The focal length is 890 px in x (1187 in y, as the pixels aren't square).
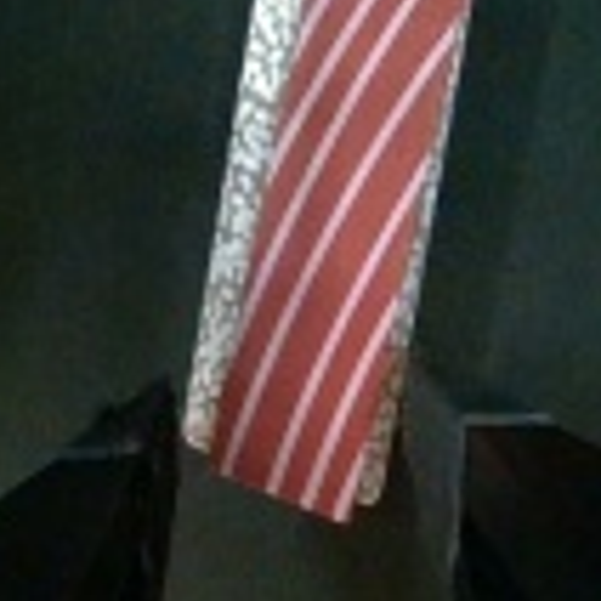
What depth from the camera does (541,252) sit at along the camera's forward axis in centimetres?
17.7

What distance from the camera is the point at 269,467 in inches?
6.16

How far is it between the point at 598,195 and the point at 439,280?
0.032 meters

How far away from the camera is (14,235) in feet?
0.609

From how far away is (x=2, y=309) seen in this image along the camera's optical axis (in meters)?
0.187

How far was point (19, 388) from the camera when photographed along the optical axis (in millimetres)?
187

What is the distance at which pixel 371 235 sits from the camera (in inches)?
6.07

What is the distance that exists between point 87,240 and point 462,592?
0.098 m

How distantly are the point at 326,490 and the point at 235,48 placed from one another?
6.9 cm

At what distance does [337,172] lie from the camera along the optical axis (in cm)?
15.5

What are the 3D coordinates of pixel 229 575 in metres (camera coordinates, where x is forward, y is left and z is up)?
(0.184, 0.015, -0.043)

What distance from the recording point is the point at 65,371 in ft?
0.609

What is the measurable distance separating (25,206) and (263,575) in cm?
7.6

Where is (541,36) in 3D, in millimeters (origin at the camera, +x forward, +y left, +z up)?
(175, -46, 38)

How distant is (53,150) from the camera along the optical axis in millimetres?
184

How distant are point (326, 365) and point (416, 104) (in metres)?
0.037

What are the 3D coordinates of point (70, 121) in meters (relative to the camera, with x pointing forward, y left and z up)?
(0.184, 0.048, 0.028)
